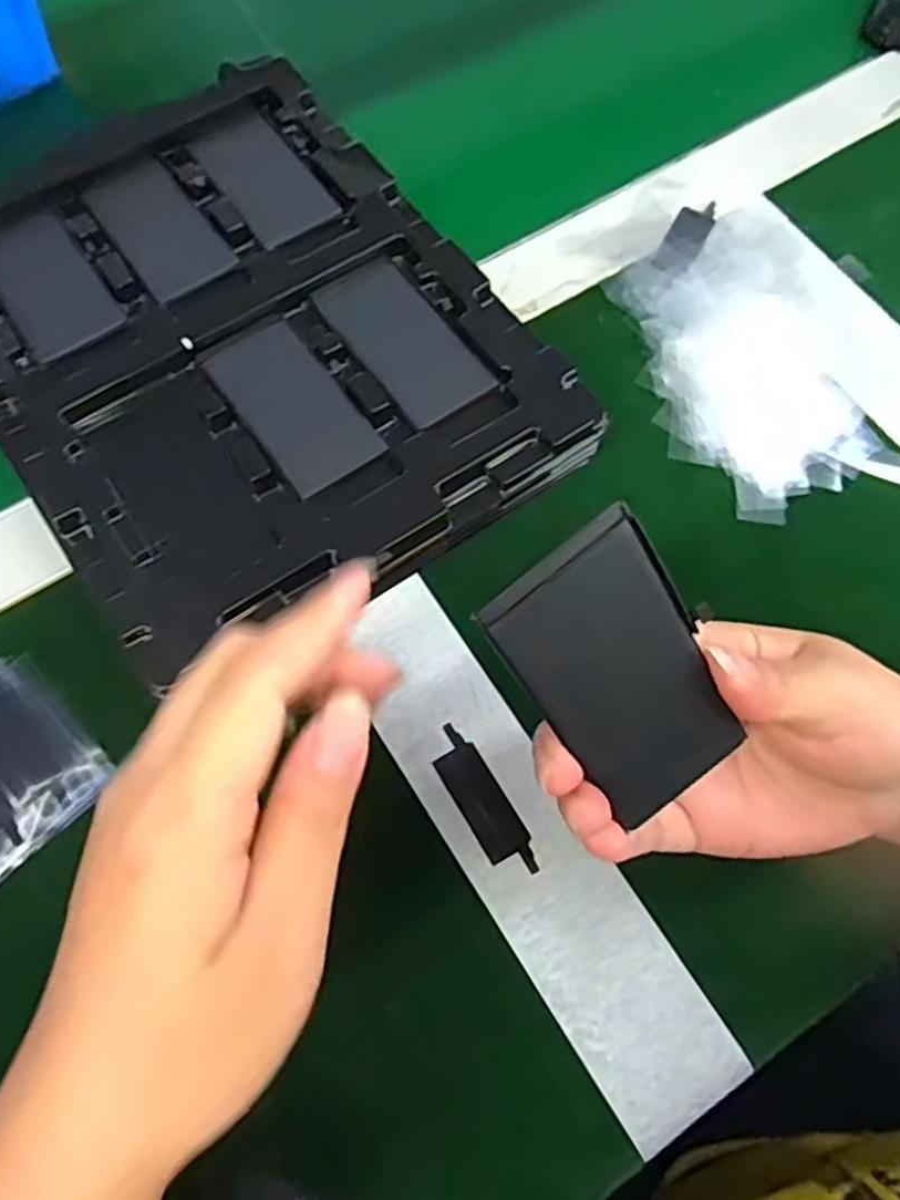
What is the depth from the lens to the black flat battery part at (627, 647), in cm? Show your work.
Edges: (546, 556), (701, 778)
Real size across the line of sight ≈ 7.0 cm
Size in the image = sqrt((701 - 546)^2 + (778 - 556)^2) = 271 px
Focal length ≈ 770 px
Distance from the camera = focal length * real size / size in the image = 770 * 7.0 / 271 = 19.9 cm
